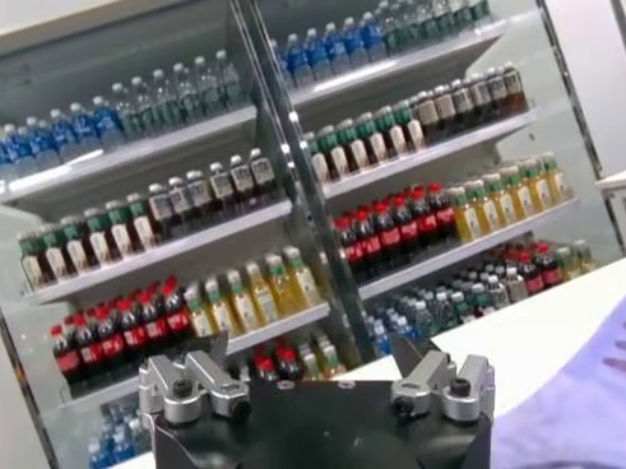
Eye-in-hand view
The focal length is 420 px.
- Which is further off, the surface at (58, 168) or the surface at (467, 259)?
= surface at (467, 259)
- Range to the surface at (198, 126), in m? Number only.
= 1.36
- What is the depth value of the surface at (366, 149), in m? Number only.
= 1.48
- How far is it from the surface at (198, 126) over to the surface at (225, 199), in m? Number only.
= 0.25
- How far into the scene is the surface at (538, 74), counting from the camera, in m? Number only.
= 1.53
